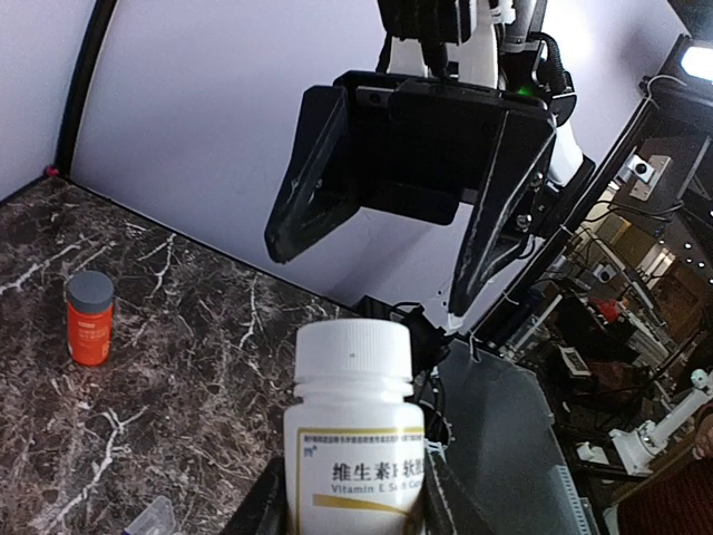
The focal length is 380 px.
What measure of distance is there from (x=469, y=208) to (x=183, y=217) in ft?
1.90

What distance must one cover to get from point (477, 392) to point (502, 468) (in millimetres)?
185

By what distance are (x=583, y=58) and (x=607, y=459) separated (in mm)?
947

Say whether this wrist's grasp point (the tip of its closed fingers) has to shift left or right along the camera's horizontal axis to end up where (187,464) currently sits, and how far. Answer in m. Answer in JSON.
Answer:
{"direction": "left", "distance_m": 0.177}

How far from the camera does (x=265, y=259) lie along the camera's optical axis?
78.5 centimetres

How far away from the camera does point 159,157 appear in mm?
659

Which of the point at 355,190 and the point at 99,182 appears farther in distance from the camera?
the point at 99,182

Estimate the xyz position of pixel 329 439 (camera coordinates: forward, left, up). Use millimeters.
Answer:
(72, 4, -34)

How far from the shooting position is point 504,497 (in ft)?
1.73

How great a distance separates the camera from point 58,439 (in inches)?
11.35

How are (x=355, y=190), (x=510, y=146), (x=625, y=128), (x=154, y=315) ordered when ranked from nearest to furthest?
(x=510, y=146) → (x=355, y=190) → (x=154, y=315) → (x=625, y=128)

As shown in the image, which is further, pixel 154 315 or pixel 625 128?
pixel 625 128

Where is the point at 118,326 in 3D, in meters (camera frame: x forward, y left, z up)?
(0.444, 0.305, -0.076)

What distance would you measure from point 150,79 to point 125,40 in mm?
98

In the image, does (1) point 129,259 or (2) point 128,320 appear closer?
(2) point 128,320

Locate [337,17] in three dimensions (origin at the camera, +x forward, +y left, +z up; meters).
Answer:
(0.537, 0.017, 0.415)

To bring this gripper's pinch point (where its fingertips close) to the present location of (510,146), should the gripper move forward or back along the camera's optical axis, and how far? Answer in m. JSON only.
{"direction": "forward", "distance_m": 0.034}

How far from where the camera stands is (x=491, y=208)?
4.64 inches

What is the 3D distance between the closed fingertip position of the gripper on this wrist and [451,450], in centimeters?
56.2

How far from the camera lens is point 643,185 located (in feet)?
2.08

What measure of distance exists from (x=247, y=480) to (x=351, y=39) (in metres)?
0.66

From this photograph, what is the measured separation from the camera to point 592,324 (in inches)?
115.83

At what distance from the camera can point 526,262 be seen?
783 mm

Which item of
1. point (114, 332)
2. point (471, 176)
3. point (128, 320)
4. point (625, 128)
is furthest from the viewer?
point (625, 128)

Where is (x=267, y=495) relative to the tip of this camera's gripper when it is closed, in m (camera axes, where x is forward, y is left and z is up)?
(-0.021, 0.020, 0.005)

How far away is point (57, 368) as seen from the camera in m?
0.34

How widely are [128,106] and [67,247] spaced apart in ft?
0.98
